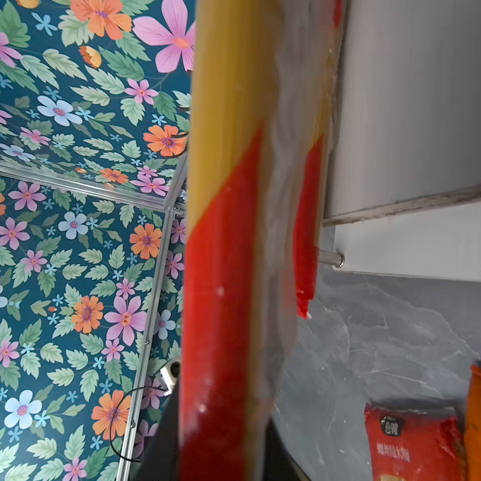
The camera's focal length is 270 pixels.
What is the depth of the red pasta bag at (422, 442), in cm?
38.8
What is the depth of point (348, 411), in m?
0.543
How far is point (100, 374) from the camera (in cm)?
82.9
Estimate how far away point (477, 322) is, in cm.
37.4
